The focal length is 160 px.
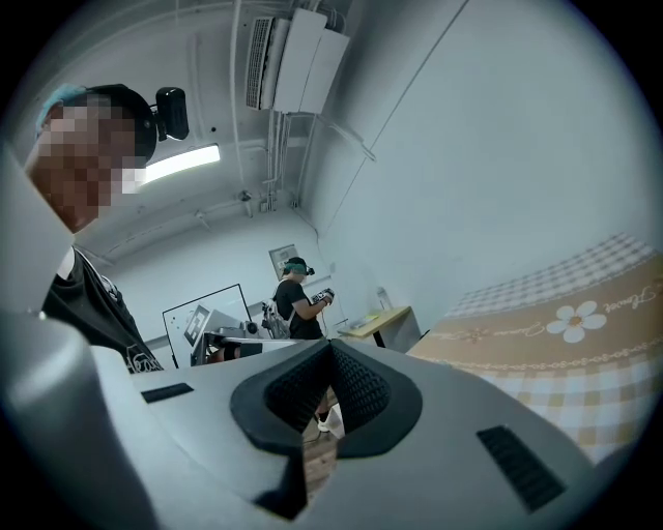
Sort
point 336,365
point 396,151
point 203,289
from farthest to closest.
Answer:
point 203,289 > point 396,151 > point 336,365

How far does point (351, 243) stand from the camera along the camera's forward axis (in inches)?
76.89

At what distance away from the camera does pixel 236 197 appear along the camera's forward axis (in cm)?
220.3

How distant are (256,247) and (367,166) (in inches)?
81.55

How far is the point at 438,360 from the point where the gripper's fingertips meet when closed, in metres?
0.565

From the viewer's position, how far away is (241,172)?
169.5 centimetres

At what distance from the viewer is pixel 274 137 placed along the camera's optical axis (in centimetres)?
157.7

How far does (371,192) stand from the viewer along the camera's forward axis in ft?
4.558

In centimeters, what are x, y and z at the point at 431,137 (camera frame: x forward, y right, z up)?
(74.1, 65.4, 81.0)

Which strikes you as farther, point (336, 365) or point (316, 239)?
point (316, 239)

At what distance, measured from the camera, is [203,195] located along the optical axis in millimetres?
1987

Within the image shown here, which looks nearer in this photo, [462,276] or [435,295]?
[462,276]

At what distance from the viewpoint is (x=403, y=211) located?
46.09 inches

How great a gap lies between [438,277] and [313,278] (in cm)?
191.4

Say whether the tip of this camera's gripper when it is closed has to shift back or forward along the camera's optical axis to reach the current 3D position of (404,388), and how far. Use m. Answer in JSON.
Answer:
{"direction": "back", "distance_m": 0.050}

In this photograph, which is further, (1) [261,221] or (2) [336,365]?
(1) [261,221]

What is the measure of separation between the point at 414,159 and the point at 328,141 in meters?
1.208

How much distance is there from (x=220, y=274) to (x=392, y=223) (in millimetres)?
2494

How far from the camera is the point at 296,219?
2.863m

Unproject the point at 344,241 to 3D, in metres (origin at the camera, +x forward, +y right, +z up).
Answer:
(2.085, 0.191, 0.277)

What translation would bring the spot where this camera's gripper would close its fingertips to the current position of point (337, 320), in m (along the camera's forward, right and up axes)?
(2.398, 0.122, -0.918)

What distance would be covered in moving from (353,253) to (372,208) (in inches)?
26.58

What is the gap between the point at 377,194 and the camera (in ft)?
4.383

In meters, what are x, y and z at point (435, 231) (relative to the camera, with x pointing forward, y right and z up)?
(0.985, 0.754, 0.221)

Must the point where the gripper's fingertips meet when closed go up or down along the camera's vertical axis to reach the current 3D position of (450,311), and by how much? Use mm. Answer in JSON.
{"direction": "down", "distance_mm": 221}

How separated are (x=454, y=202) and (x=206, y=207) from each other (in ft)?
9.876

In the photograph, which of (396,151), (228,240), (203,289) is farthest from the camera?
(228,240)
